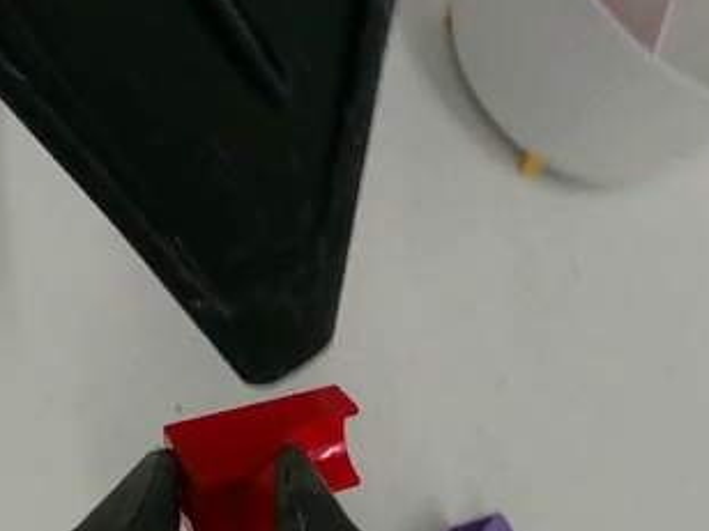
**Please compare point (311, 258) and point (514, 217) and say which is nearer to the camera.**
Point (311, 258)

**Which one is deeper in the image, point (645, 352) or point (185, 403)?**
Point (645, 352)

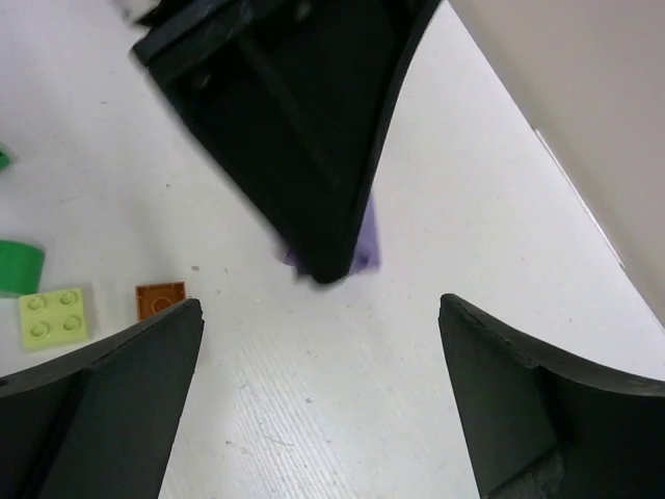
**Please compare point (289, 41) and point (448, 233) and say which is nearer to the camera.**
Point (289, 41)

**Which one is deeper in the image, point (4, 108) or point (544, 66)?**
Point (544, 66)

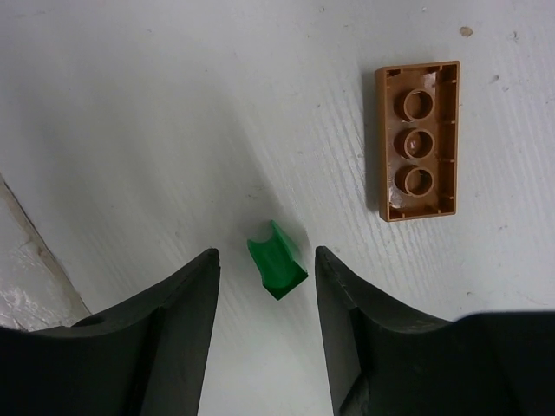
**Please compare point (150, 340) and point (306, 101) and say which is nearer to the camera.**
Point (150, 340)

